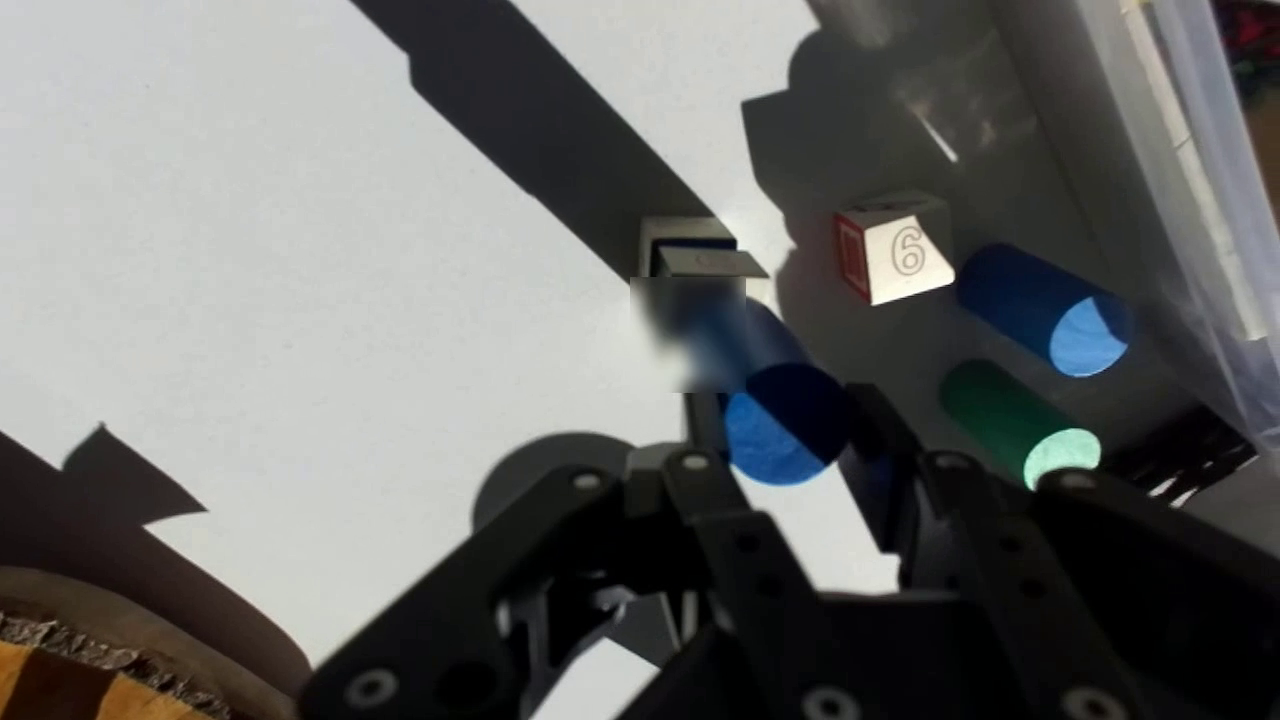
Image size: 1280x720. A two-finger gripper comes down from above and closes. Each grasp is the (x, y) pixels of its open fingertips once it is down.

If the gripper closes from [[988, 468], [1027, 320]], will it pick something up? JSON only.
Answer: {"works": false, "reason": "blocked"}

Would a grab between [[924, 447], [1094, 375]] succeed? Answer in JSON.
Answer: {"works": true}

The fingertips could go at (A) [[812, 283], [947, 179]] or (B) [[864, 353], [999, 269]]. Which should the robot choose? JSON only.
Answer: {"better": "A", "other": "misses"}

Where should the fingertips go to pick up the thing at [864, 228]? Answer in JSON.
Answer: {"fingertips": [[875, 155], [882, 314]]}

